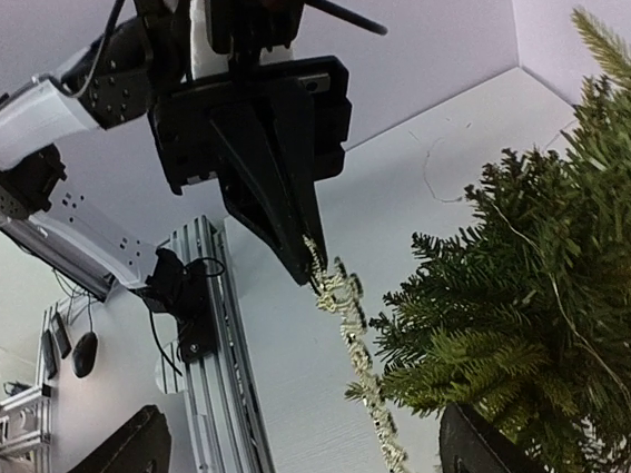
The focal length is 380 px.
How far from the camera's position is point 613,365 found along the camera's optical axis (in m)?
0.13

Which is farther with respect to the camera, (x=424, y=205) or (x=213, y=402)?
(x=424, y=205)

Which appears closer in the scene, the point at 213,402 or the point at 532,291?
the point at 532,291

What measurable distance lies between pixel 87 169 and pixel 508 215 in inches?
26.31

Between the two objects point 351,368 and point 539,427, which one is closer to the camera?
point 539,427

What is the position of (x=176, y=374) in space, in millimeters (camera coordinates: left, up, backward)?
(235, -235, -593)

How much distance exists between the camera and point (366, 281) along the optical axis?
1.847 ft

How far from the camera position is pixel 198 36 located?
0.14 m

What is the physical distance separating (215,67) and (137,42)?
9.9 centimetres

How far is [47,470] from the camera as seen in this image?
0.58 m

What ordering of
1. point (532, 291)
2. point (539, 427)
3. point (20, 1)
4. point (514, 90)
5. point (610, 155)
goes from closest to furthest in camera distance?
point (610, 155), point (539, 427), point (532, 291), point (20, 1), point (514, 90)

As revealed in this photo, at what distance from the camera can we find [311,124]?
0.518 ft

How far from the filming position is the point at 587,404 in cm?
13.6

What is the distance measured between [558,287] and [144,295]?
0.54m

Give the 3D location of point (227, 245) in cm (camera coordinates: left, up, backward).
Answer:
(16.9, -1.7, -72.5)

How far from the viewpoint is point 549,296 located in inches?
6.87

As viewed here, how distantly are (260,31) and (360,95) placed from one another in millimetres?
561

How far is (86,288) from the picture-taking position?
75.6 cm

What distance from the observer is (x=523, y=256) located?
17.5 centimetres

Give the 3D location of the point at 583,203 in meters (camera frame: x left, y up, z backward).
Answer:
(-0.111, 0.014, -0.132)

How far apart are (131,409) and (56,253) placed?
1.210 ft

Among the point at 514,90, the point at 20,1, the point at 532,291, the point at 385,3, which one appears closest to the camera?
the point at 532,291

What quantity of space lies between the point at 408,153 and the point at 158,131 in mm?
574
